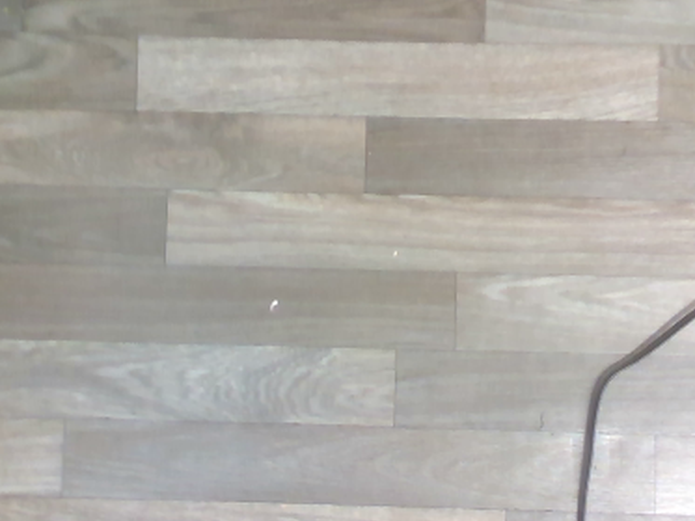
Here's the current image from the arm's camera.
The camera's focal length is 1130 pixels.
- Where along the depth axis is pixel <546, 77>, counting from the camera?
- 97.4cm
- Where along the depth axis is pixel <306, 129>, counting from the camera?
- 97.5cm
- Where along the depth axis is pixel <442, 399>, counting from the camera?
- 95.1cm
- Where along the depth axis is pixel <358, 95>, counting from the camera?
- 97.7cm
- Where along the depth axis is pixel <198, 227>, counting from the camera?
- 97.0cm
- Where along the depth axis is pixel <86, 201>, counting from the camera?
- 97.4cm
